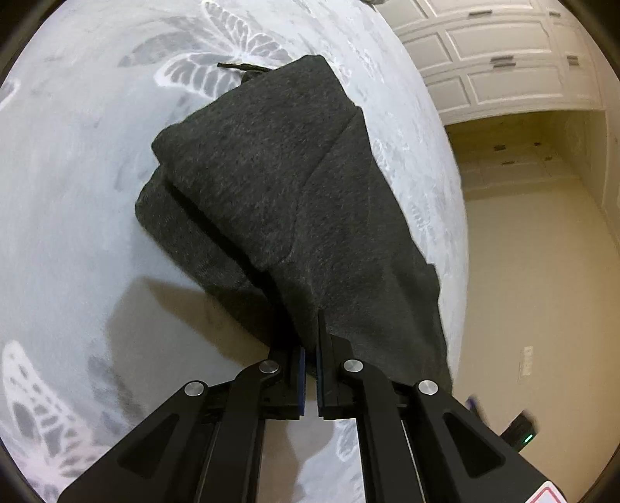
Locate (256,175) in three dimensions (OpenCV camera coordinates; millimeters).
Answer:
(-20, -31, 83)

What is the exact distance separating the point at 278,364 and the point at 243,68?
17.5 cm

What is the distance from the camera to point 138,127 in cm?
7.9

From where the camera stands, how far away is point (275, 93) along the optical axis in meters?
0.096

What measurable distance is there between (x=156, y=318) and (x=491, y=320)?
2.300 metres

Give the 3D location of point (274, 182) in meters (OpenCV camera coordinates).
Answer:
(-0.014, -0.030, 0.089)

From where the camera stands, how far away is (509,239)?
1.891 metres

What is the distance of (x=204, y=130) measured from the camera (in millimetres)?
72

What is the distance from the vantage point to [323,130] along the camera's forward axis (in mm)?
118

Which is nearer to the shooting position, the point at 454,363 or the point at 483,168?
the point at 454,363

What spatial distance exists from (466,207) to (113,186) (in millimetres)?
3232

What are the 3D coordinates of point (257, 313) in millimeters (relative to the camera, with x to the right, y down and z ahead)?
(-27, 27, 118)

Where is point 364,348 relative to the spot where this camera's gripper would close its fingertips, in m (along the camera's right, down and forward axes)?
(0.042, 0.035, 0.048)

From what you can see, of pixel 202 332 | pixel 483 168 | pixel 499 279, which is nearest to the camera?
pixel 202 332

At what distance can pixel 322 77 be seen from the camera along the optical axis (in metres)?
0.118

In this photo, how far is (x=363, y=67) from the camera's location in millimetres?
309

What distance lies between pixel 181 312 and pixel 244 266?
0.119 feet

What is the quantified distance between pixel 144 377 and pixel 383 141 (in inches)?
14.38

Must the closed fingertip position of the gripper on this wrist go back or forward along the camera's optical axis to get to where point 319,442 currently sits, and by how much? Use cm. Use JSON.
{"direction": "forward", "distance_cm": 2.4}

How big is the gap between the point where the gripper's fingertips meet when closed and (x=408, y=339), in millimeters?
161

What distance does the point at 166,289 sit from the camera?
90 millimetres

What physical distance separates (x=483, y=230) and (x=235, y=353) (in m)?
2.875

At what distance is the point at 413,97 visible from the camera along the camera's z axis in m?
0.593

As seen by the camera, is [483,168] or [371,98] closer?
[371,98]

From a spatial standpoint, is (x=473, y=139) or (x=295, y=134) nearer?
(x=295, y=134)

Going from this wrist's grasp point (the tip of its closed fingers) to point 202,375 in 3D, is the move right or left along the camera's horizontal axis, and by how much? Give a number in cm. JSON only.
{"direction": "left", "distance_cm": 5.2}

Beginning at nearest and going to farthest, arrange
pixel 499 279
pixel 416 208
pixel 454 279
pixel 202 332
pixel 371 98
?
pixel 202 332 < pixel 371 98 < pixel 416 208 < pixel 454 279 < pixel 499 279
